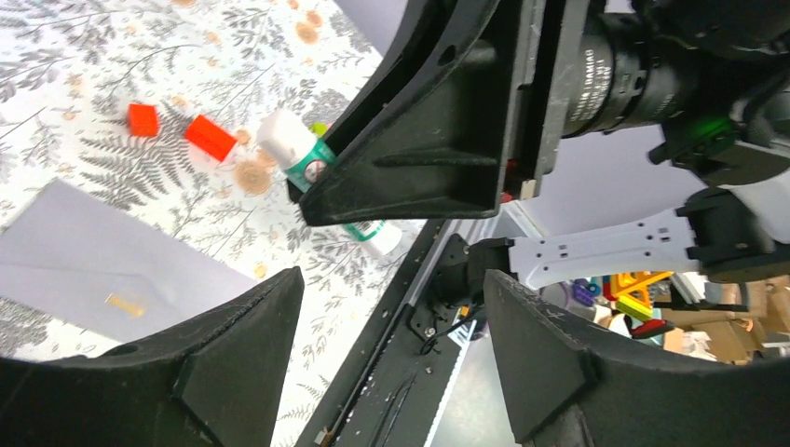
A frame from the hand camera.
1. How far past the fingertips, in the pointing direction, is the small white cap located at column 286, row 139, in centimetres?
3.5 centimetres
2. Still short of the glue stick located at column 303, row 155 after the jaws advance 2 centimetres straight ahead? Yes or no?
Yes
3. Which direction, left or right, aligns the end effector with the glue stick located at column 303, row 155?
Left
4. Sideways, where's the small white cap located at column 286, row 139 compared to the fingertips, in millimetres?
Left by 37 millimetres
